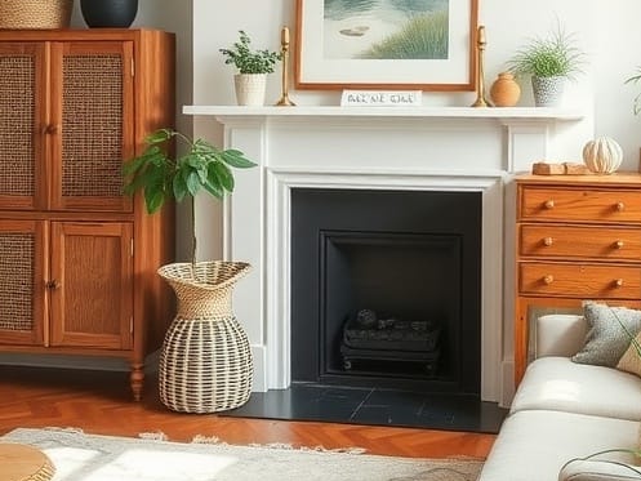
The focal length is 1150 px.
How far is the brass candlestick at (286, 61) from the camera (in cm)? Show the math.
Endpoints: (282, 27), (286, 107)
Physical size ≈ 33.5 cm
Size in pixels = sqrt((286 - 282)^2 + (107 - 27)^2) = 80 px
Depth = focal length * physical size / size in pixels = 1150 * 33.5 / 80 = 481.6 cm
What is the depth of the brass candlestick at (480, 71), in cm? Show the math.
Endpoints: (484, 26), (480, 107)
Physical size ≈ 32.9 cm
Size in pixels = sqrt((484 - 480)^2 + (107 - 26)^2) = 81 px
Depth = focal length * physical size / size in pixels = 1150 * 32.9 / 81 = 467.1 cm
